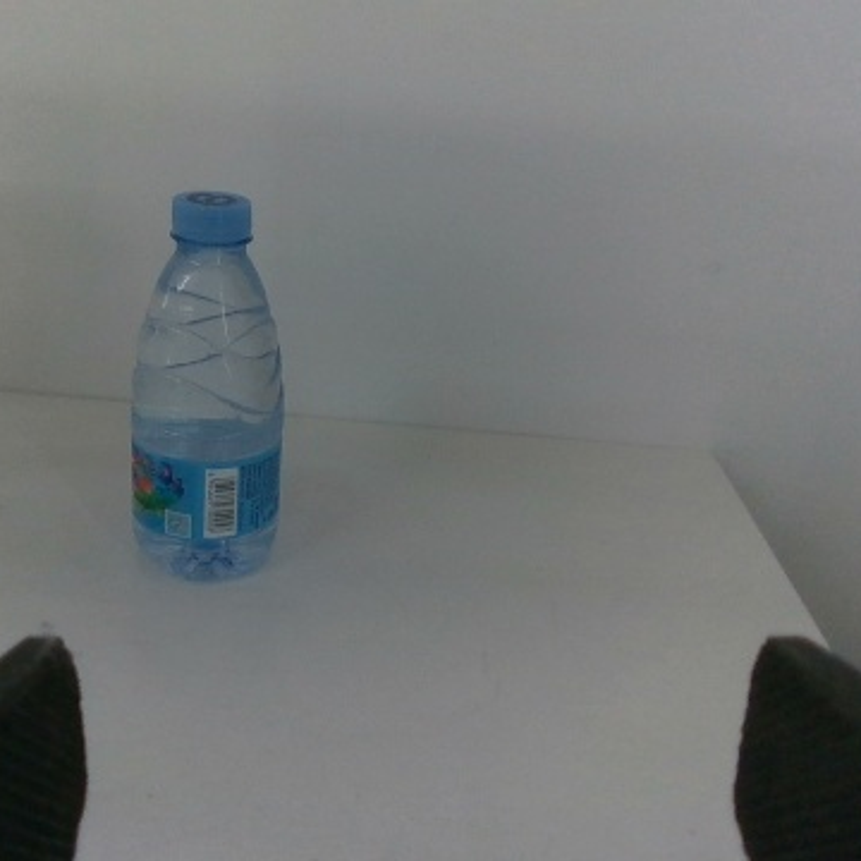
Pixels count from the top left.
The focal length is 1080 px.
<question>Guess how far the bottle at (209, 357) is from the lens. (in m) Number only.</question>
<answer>0.439</answer>
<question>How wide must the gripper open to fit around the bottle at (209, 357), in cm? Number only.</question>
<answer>6.2</answer>
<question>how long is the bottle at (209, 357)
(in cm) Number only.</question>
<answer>16.8</answer>
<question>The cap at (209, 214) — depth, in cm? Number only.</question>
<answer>42.3</answer>
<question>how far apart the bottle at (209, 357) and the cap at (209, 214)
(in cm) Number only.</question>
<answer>5.7</answer>
